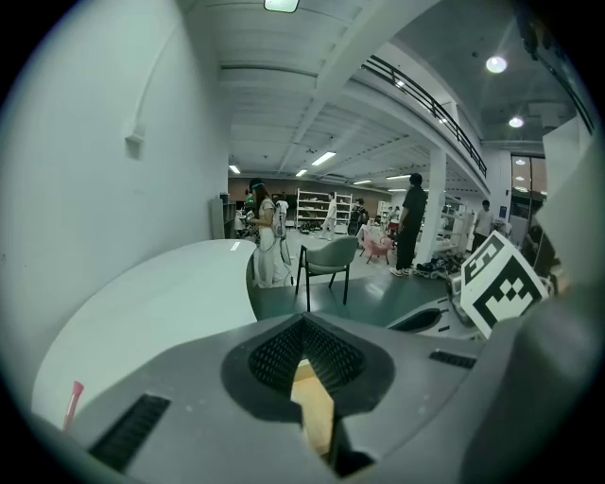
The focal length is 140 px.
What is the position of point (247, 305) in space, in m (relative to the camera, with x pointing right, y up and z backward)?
(-0.136, -0.156, -0.335)

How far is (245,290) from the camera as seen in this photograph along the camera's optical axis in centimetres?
39.7

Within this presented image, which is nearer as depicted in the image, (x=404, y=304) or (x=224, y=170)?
(x=404, y=304)

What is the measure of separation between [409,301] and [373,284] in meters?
0.547

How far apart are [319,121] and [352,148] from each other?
1.538 metres

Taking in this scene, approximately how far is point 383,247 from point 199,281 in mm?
3695

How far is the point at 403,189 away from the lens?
4.662 m

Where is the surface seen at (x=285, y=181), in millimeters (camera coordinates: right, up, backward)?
(-529, 2273, -4834)

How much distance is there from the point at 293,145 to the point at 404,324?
3756 millimetres

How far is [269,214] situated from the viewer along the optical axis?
1.714m

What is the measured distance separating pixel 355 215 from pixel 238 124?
3.702 meters

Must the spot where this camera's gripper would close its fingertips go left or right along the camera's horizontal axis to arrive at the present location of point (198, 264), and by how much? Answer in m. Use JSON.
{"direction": "left", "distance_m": 0.434}

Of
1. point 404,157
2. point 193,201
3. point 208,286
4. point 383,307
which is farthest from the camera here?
point 404,157

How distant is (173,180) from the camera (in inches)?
27.08

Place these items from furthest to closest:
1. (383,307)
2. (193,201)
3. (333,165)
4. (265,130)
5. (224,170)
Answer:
(333,165) > (265,130) > (224,170) > (383,307) > (193,201)

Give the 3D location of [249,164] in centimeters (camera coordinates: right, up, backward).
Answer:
(-184.2, 288.1, -454.5)

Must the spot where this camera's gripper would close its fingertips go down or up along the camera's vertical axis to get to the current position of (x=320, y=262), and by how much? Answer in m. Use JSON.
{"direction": "down", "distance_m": 0.092}

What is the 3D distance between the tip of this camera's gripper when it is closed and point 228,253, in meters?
0.661

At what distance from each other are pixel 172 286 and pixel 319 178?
5.238 meters

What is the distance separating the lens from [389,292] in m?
1.681

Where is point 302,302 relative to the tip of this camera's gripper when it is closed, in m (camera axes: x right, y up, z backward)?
(0.015, -0.568, -1.346)

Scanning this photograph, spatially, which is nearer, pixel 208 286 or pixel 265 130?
pixel 208 286

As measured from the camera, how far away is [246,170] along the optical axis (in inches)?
183.37

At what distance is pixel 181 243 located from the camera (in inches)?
32.96

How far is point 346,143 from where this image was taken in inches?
118.60

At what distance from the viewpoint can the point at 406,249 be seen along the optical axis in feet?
6.516

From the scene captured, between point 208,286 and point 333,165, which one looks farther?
point 333,165
